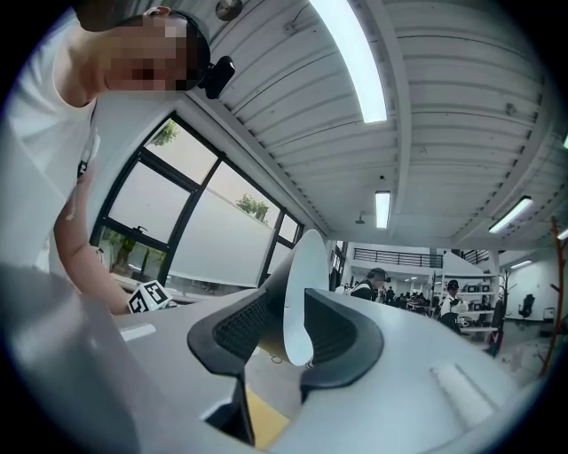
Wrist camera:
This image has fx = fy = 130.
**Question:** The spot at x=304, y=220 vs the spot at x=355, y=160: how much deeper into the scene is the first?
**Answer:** Around 1.74 m, I think.

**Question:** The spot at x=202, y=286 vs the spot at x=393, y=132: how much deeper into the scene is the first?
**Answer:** Around 0.64 m, I think.

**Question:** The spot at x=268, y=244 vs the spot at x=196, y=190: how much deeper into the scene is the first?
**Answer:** Around 1.19 m, I think.

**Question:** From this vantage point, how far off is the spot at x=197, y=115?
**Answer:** Maybe 1.18 m.

